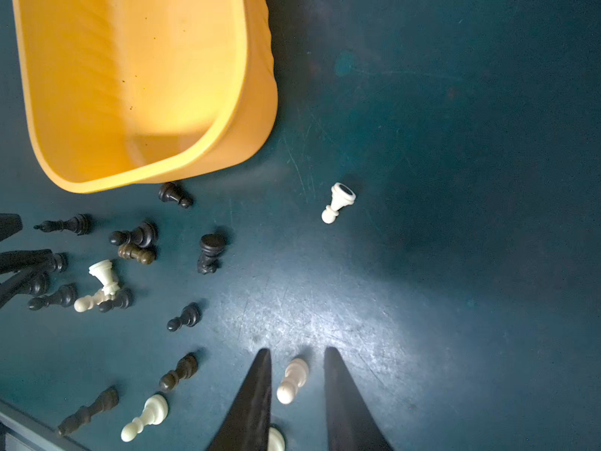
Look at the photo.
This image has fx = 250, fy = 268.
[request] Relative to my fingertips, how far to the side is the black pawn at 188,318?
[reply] Just about 0.081 meters to the left.
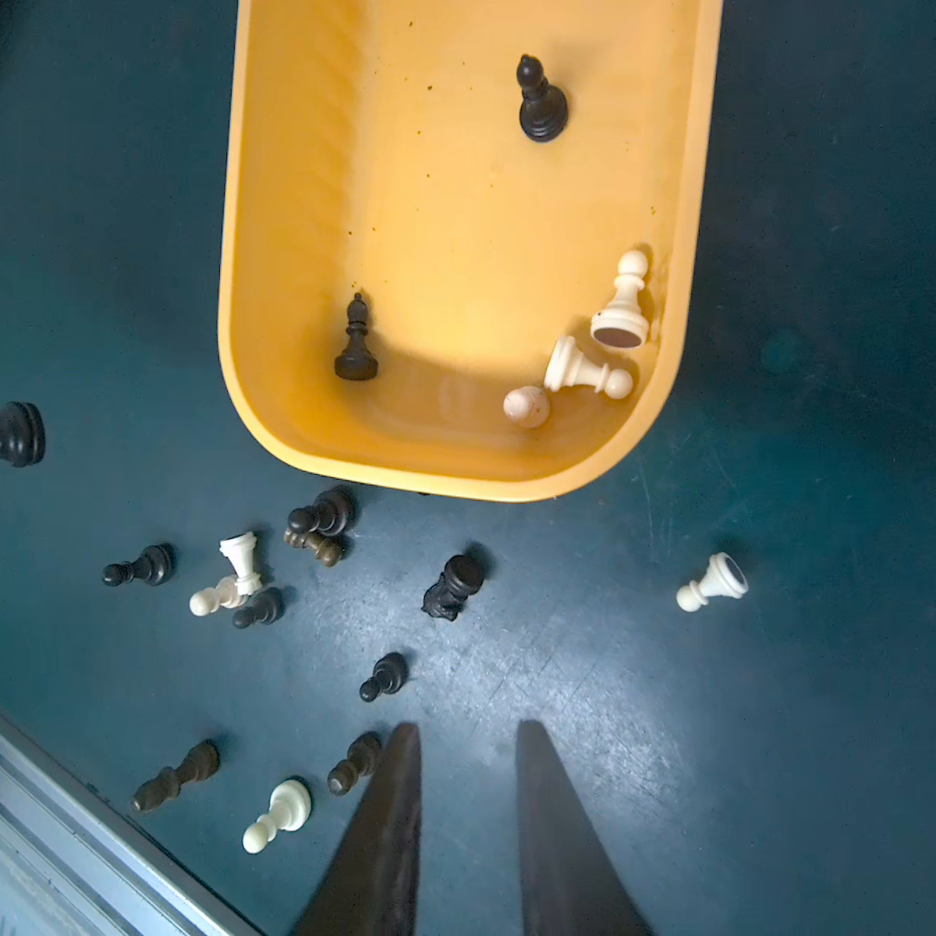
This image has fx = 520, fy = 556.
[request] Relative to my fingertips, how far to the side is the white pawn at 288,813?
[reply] Just about 0.082 meters to the left.
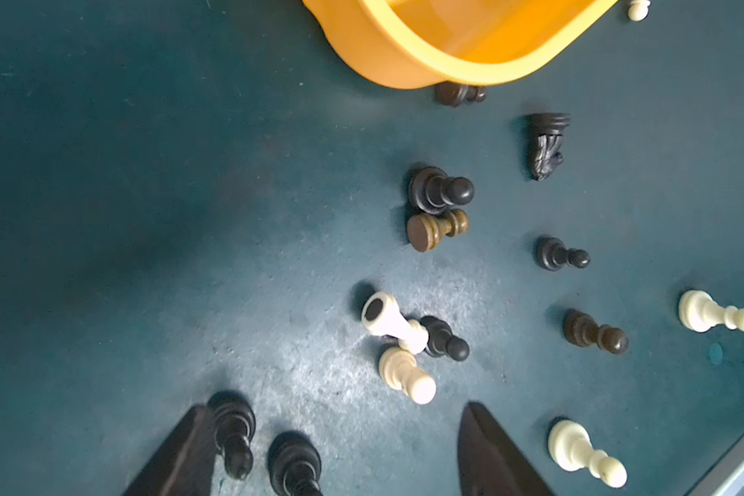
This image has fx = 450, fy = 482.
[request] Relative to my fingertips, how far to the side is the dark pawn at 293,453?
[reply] Just about 0.016 meters to the left.
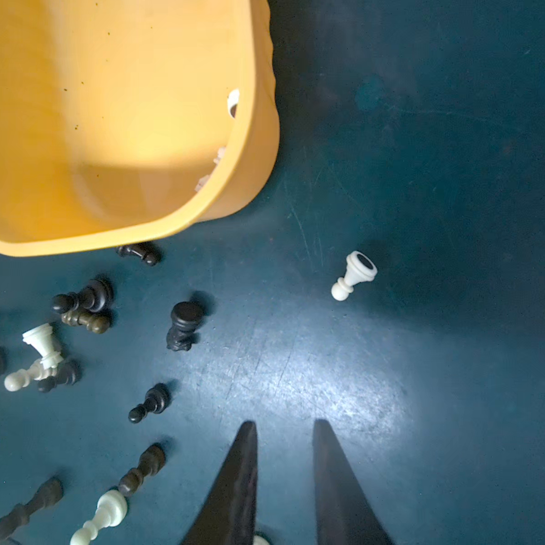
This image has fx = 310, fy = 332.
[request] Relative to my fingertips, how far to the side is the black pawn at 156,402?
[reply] Just about 0.077 meters to the left.
